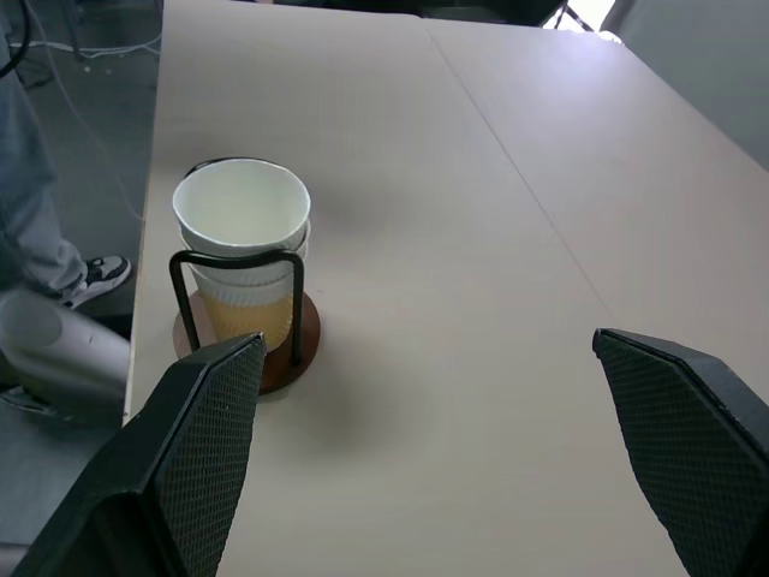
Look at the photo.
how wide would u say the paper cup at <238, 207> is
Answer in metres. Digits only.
0.070
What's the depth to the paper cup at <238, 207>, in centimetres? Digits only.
27.3
